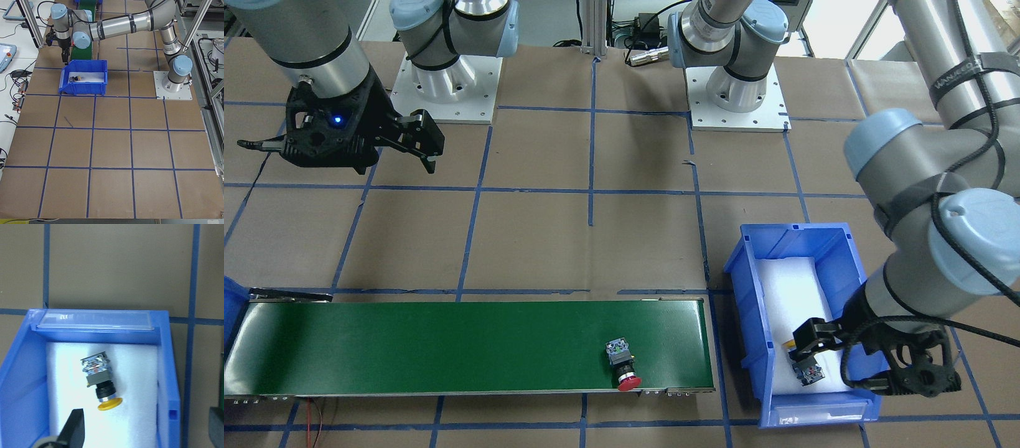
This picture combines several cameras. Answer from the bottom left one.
<question>The yellow-capped push-button at (99, 383), left of the hand or right of it?
1) right 2) left</question>
<answer>2</answer>
<question>tcp to the yellow-capped push-button at (99, 383) along the approach axis, how far
1) 8 centimetres 2) 14 centimetres</question>
<answer>2</answer>
